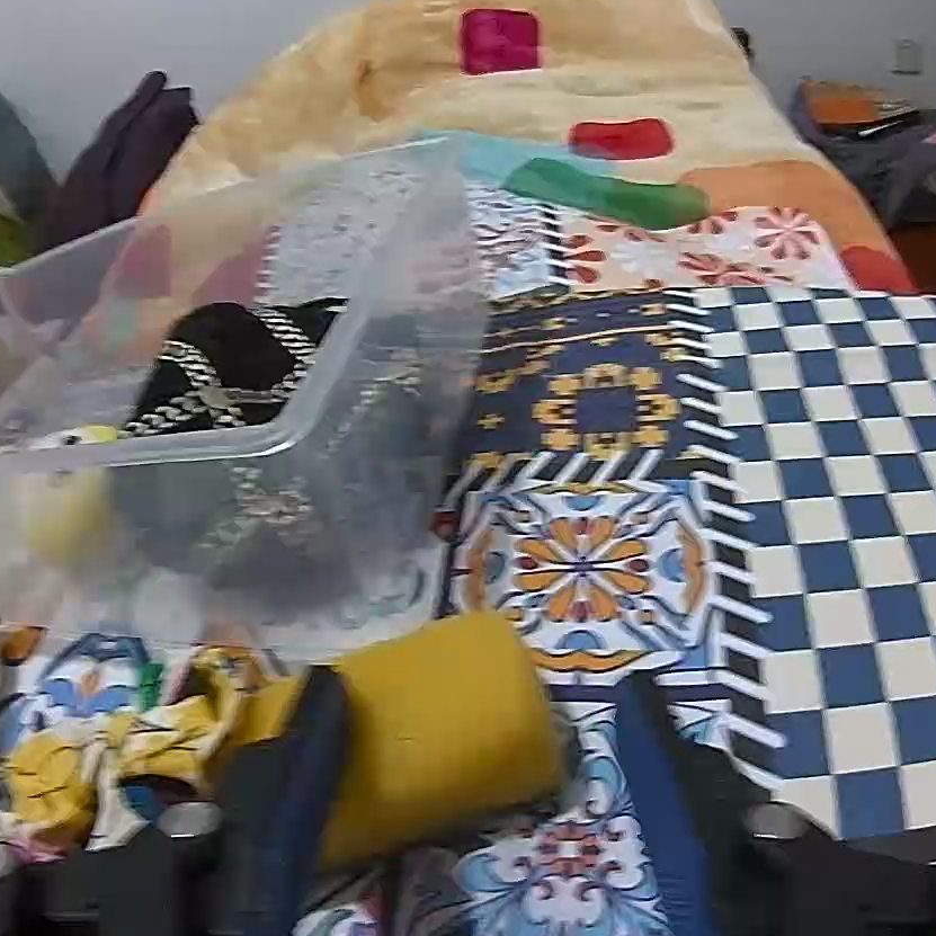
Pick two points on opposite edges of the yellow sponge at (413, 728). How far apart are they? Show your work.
Actual size ≈ 3.5 cm
Edge pixels: (382, 643), (451, 828)
Size in the image = √((451 - 382)² + (828 - 643)²) = 197 px
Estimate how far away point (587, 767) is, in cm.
13.3
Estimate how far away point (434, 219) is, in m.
0.172
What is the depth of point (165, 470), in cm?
11.7
